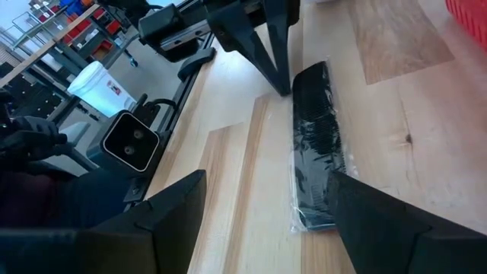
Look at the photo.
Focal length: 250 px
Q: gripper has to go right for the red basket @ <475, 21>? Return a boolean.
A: True
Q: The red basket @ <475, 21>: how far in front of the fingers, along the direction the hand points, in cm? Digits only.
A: 4.5
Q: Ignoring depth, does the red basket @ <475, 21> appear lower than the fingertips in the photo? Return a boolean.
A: False
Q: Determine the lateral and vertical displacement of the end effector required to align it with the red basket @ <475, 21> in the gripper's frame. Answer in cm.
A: right 11.0; up 6.7
